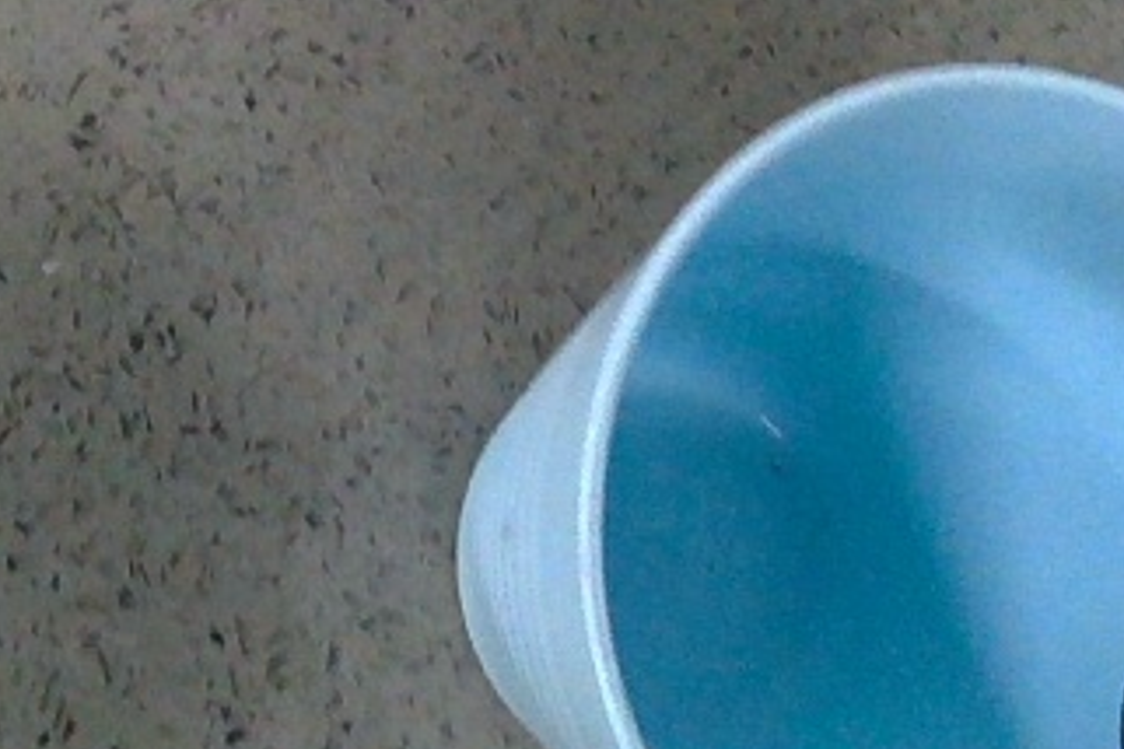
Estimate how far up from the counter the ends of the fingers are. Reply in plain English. The drop is 69 mm.
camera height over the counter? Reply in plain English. It's 167 mm up.
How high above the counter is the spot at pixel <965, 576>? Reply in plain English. Its height is 27 mm.
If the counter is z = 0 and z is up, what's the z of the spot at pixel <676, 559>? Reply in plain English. It's 0 mm up.
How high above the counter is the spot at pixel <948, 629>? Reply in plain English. It's 25 mm up.
